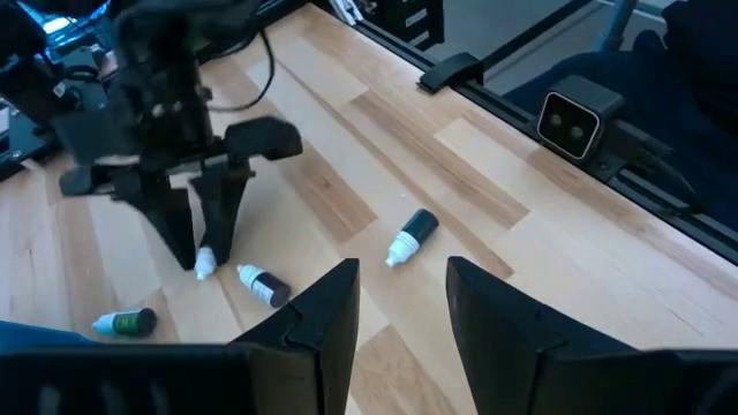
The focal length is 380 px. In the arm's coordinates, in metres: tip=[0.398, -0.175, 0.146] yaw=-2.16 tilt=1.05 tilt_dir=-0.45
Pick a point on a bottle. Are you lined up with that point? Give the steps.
Bottle: at (421, 225)
Spot straight below the gripper: (447, 394)
Gap right in the image ≈ -0.003 m
Gap up in the image ≈ 0.107 m
Image right, in the arm's axes = (cos(yaw), sin(yaw)) = (cos(-2.16), sin(-2.16)) = (-0.556, -0.831)
Image up, in the arm's axes = (-sin(yaw), cos(yaw)) = (0.831, -0.556)
Move = gap right * image right + gap up * image up = -0.003 * (-0.556, -0.831) + 0.107 * (0.831, -0.556) = (0.091, -0.057) m
Goal = tip + move = (0.398, -0.175) + (0.091, -0.057) = (0.489, -0.232) m
Length of the move = sqrt(0.091^2 + (-0.057)^2) = 0.107 m
Lined up (within 0.02 m)? 0.107 >= 0.02, so no
